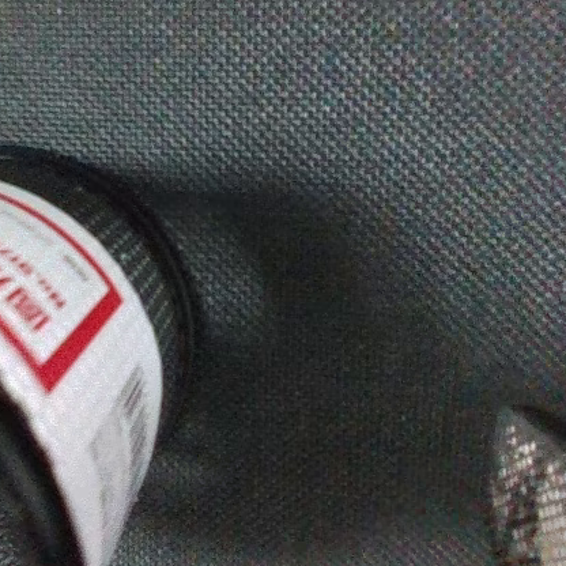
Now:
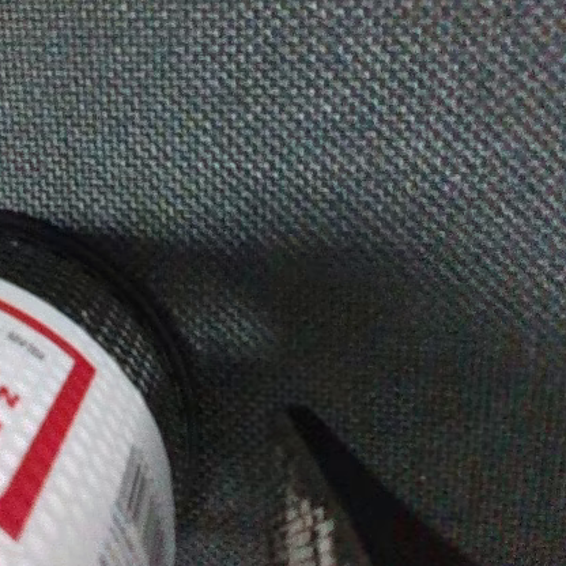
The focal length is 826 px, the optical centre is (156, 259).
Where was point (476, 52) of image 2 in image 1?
[445, 64]
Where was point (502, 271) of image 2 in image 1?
[467, 242]
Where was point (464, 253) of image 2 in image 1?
[436, 227]
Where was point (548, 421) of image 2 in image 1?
[506, 368]
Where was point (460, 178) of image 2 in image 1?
[433, 166]
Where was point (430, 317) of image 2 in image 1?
[409, 281]
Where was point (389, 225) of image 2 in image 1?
[376, 204]
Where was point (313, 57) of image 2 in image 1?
[315, 67]
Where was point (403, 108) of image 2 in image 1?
[387, 108]
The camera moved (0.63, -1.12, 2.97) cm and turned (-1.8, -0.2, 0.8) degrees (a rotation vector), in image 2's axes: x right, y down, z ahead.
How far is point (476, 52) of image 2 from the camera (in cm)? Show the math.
In image 1: (445, 64)
Lens distortion: small
Corrected for the turn = (445, 64) rotated by (1.8, 0.2, -0.8) degrees = (448, 32)
Parallax in x = 448 − 476 = -28 px
Pixels from centre = 448 − 156 = 292 px
Depth = (focal length × move right − pixels from centre × move ahead) ÷ parallax = (826 × 0.63 − 292 × 2.97) ÷ (-28) = (520.38 − 867.24) ÷ (-28) = -346.86 ÷ (-28) = 12.4 cm
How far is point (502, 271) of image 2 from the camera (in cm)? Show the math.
In image 1: (467, 242)
Lens distortion: small
Corrected for the turn = (467, 242) rotated by (1.8, 0.2, -0.8) degrees = (470, 212)
Parallax in y = 212 − 271 = -59 px
Pixels from centre = 212 − 259 = -47 px
Depth = (focal length × move down − pixels from centre × move ahead) ÷ parallax = (826 × (-1.12) − (-47) × 2.97) ÷ (-59) = (-925.12 − (-139.59)) ÷ (-59) = -785.53 ÷ (-59) = 13.3 cm
